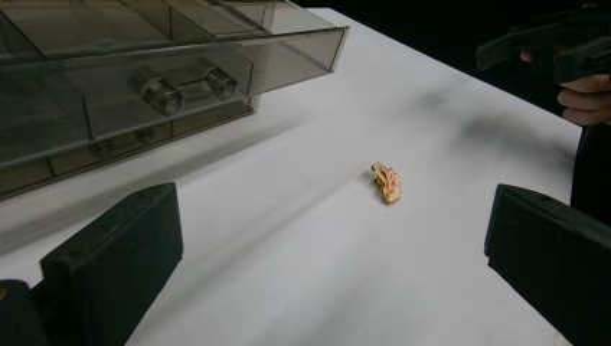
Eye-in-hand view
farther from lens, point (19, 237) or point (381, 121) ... point (381, 121)
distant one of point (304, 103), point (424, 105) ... point (424, 105)
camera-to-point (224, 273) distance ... 6.2 inches
